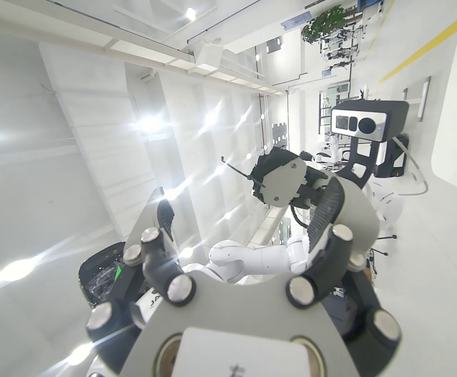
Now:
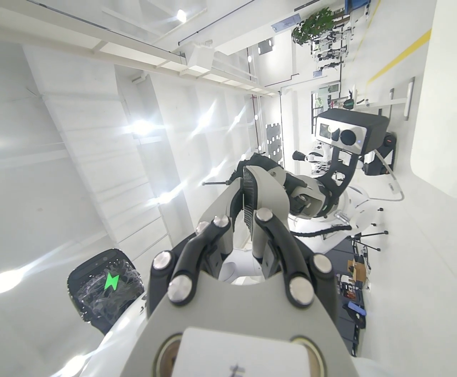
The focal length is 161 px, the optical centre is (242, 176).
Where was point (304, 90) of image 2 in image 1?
[312, 89]
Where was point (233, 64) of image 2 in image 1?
[241, 63]
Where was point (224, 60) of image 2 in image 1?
[232, 59]
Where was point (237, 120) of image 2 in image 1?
[243, 119]
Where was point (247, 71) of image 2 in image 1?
[255, 70]
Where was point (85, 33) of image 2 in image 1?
[97, 30]
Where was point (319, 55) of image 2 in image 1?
[328, 54]
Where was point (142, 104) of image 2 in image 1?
[150, 102]
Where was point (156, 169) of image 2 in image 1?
[163, 166]
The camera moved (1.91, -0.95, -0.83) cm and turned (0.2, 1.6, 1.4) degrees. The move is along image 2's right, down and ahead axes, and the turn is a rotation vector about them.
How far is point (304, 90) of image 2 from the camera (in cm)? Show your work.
In image 1: (312, 89)
Lens distortion: small
Without the rotation = (312, 89) rotated by (-0.2, -1.6, -1.4) degrees = (304, 89)
Parallax in y = 89 - 90 = -1 px, too small to triangulate
Estimated depth ≈ 655.2 cm
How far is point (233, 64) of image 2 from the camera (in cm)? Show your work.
In image 1: (241, 63)
Lens distortion: small
Without the rotation = (241, 63) rotated by (-0.2, -1.6, -1.4) degrees = (234, 64)
Parallax in x = 234 - 233 = 1 px, too small to triangulate
Estimated depth ≈ 546.4 cm
